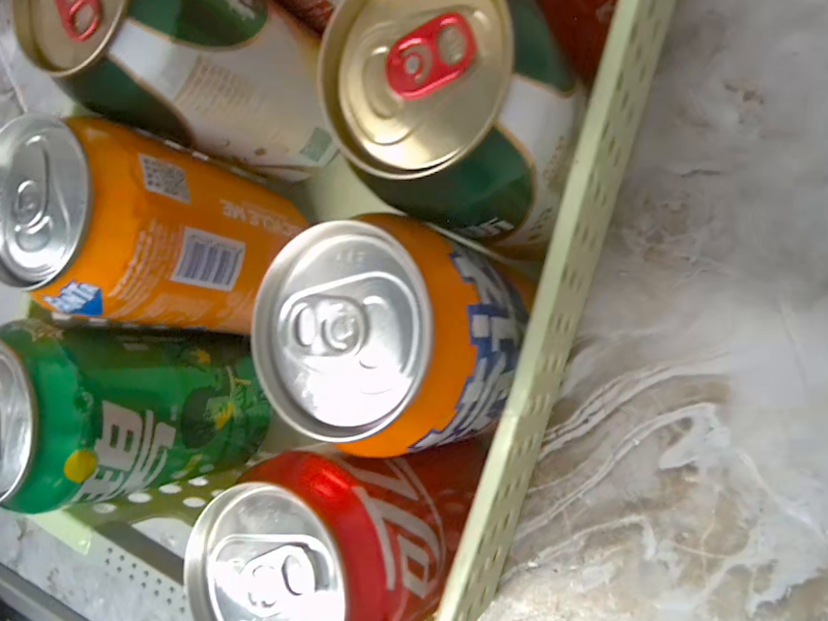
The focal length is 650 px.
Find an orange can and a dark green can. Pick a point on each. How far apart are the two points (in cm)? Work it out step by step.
Orange can: at (118, 224), depth ≈ 20.8 cm
Dark green can: at (66, 413), depth ≈ 21.7 cm
Offset across the image ≈ 6.1 cm
Depth offset = 21.7 - 20.8 = 0.9 cm
Total distance = √(offset across the image² + depth offset²) = √(6.1² + 0.9²) = 6.2 cm
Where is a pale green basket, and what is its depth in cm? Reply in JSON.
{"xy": [131, 534], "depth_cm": 25.3}
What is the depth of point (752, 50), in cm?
24.5
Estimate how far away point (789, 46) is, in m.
0.241
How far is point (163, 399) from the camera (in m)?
0.250
